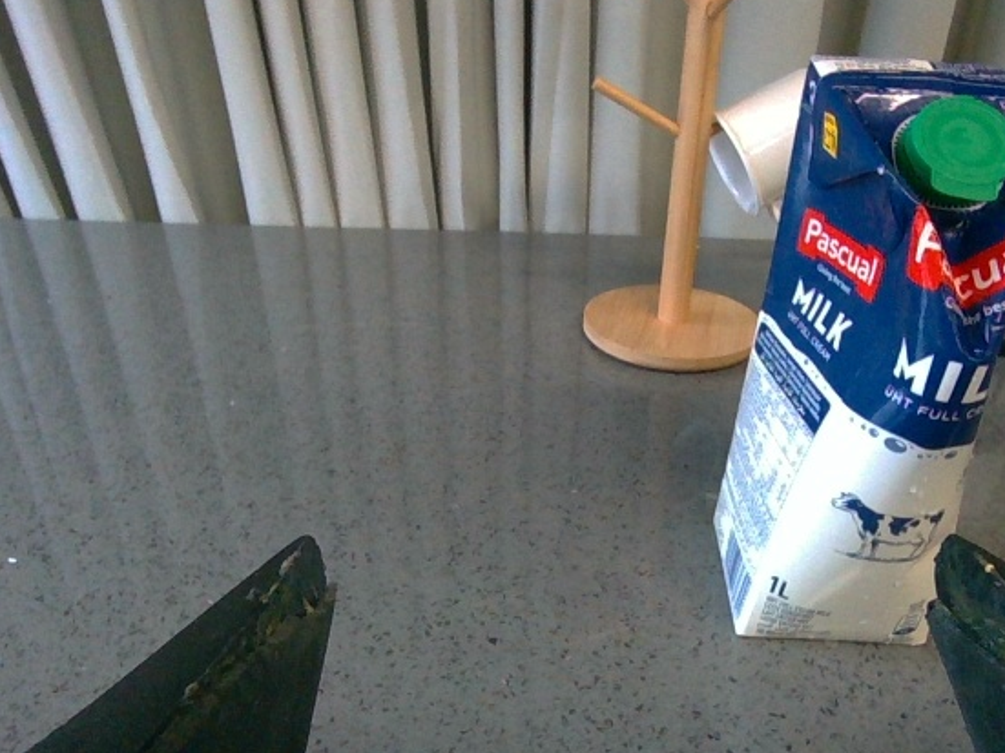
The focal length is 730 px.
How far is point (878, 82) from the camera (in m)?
0.21
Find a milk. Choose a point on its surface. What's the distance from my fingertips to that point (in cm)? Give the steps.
Where the fingertips would meet: pixel (616, 547), depth ≈ 10.2 cm
Milk: pixel (883, 345), depth ≈ 20.9 cm
Ahead = object depth - fingertip depth = 20.9 - 10.2 = 10.7 cm
Right of the fingertips ≈ 8.7 cm
Down from the fingertips ≈ -3.5 cm
Distance = sqrt(ahead^2 + right^2 + down^2) = sqrt(10.7^2 + 8.7^2 + (-3.5)^2) = 14.2 cm
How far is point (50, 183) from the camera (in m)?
0.70
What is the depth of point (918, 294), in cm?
19.4
